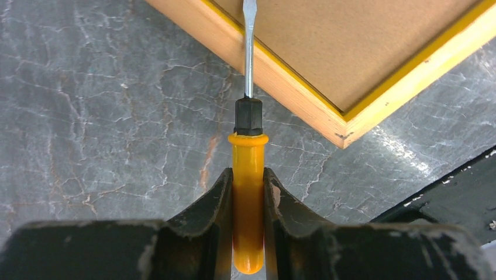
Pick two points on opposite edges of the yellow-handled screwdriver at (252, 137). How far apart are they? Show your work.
Physical span ~ 1.8 cm
Edges: (228, 137), (267, 137)
Apparent span = 267 - 228 = 39 px
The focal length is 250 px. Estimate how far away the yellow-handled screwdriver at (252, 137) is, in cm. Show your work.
Distance = focal length * physical span / apparent span = 250 * 1.8 / 39 = 11.5 cm
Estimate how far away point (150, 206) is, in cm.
21.7
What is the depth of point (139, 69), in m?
0.144
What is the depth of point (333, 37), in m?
0.124
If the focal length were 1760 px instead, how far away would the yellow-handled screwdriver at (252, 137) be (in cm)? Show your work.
Distance = focal length * physical span / apparent span = 1760 * 1.8 / 39 = 81.2 cm
